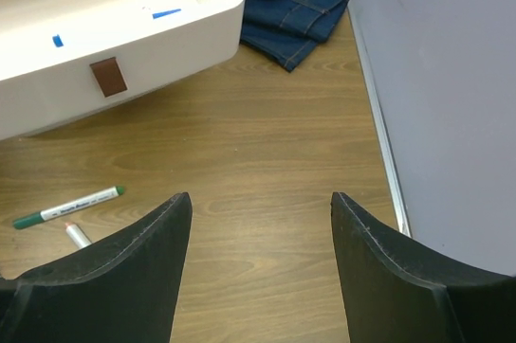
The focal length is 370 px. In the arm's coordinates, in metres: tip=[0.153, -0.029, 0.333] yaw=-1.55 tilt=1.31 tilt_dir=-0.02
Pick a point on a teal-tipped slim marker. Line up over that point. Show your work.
Teal-tipped slim marker: pixel (106, 194)
Where the gripper would land: (231, 282)
Error right in the picture ≈ -0.154 m
Error up in the picture ≈ 0.098 m
Picture right, in the arm's axes = (cos(yaw), sin(yaw)) = (cos(-1.55), sin(-1.55)) = (0.021, -1.000)
Picture up, in the arm's axes = (-sin(yaw), cos(yaw)) = (1.000, 0.021)
Move = error right * picture right + error up * picture up = -0.154 * (0.021, -1.000) + 0.098 * (1.000, 0.021) = (0.095, 0.156) m
Goal = tip + move = (0.153, -0.029) + (0.095, 0.156) = (0.248, 0.127) m
Distance to move = sqrt(0.095^2 + 0.156^2) = 0.183 m
Lined up already (within 0.02 m)? 0.183 >= 0.02, so no
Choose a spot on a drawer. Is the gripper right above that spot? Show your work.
Drawer: pixel (142, 5)
Where the gripper would land: (231, 282)
Error right in the picture ≈ -0.107 m
Error up in the picture ≈ 0.252 m
Picture right, in the arm's axes = (cos(yaw), sin(yaw)) = (cos(-1.55), sin(-1.55)) = (0.021, -1.000)
Picture up, in the arm's axes = (-sin(yaw), cos(yaw)) = (1.000, 0.021)
Move = error right * picture right + error up * picture up = -0.107 * (0.021, -1.000) + 0.252 * (1.000, 0.021) = (0.250, 0.112) m
Goal = tip + move = (0.153, -0.029) + (0.250, 0.112) = (0.403, 0.083) m
Distance to move = sqrt(0.250^2 + 0.112^2) = 0.274 m
Lined up (within 0.02 m)? 0.274 >= 0.02, so no
